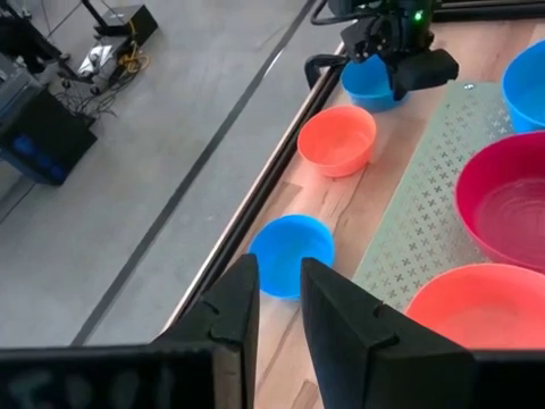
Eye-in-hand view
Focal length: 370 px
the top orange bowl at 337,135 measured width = 11 cm
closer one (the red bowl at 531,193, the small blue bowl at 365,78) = the red bowl
